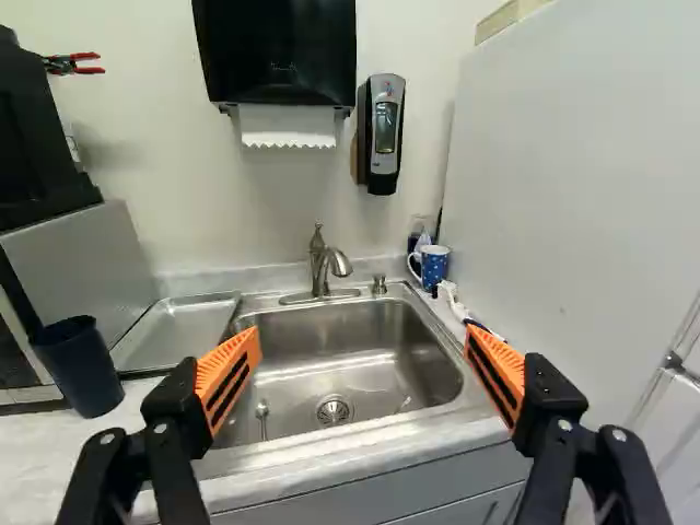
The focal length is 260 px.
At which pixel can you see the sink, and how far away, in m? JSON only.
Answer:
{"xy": [448, 384], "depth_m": 0.556}

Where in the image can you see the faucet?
[321, 263]

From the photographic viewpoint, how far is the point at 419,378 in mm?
692

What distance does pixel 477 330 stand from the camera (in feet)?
0.537

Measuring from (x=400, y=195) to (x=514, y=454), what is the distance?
0.694m

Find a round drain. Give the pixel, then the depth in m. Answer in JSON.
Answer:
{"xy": [334, 410], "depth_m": 0.675}

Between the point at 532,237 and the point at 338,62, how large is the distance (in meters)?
0.499

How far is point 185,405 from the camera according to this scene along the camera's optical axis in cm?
10.9

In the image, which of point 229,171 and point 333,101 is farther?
point 229,171

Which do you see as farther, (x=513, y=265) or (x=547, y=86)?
(x=513, y=265)

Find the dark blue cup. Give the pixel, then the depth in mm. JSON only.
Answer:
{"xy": [80, 365], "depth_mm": 391}

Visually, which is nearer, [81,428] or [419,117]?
[81,428]

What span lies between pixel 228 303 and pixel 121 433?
725 mm

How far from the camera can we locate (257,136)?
0.533 m

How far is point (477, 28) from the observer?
606 millimetres

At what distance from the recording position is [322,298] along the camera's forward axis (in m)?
0.784

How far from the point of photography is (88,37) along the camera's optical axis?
1.752ft

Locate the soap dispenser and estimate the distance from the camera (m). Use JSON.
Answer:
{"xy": [383, 131], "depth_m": 0.658}

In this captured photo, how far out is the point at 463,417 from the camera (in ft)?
1.448

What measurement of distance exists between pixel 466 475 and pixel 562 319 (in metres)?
0.322

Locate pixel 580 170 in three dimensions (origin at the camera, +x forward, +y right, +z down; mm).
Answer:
(395, 345, -163)

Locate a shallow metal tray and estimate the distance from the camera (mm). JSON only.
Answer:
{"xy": [174, 327], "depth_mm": 667}

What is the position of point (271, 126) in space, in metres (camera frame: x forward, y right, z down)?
(0.534, -0.179, -0.308)
